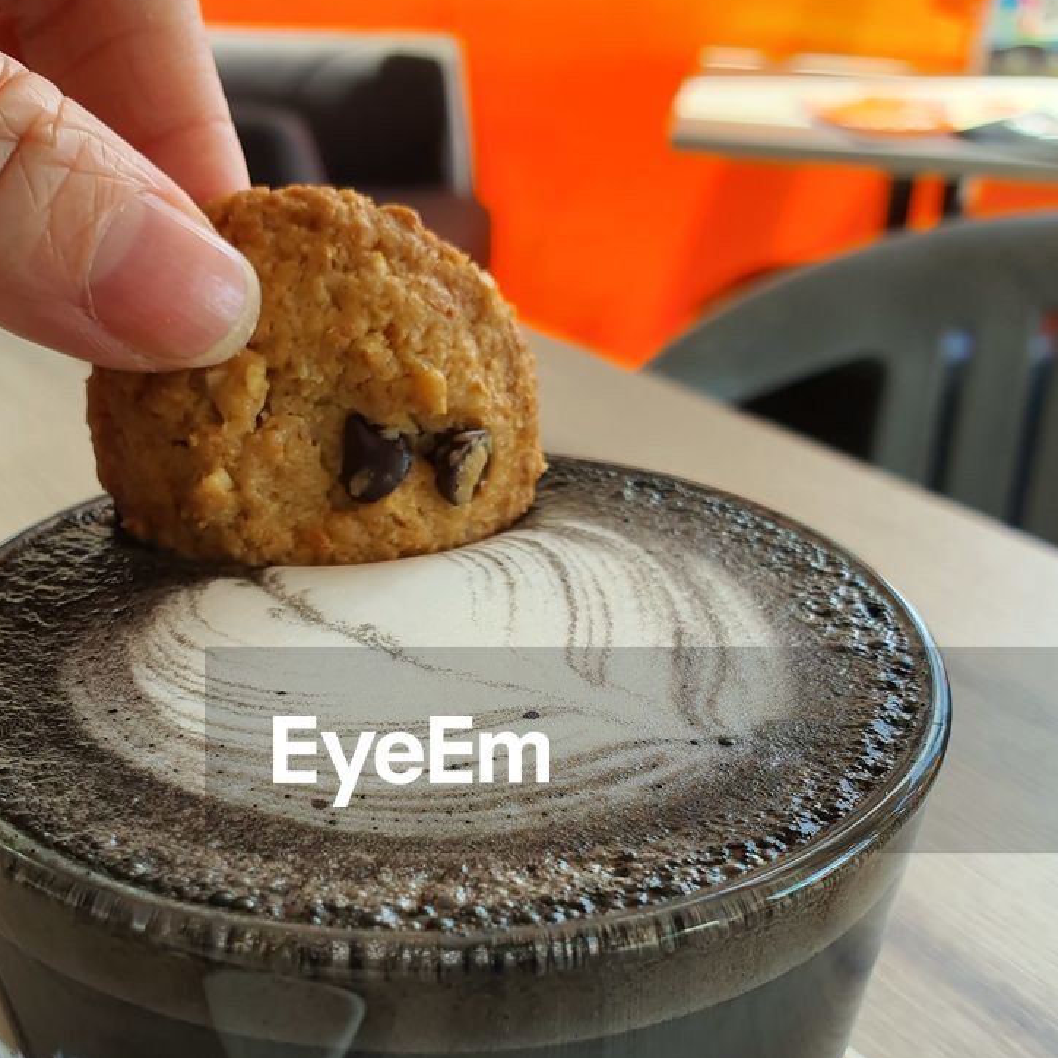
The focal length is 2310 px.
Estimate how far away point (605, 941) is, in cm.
17.4
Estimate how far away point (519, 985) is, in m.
0.174
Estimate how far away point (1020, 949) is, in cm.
30.1
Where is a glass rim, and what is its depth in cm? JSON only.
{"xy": [414, 944], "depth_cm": 17.2}
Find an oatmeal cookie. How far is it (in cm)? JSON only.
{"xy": [332, 399], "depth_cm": 22.9}
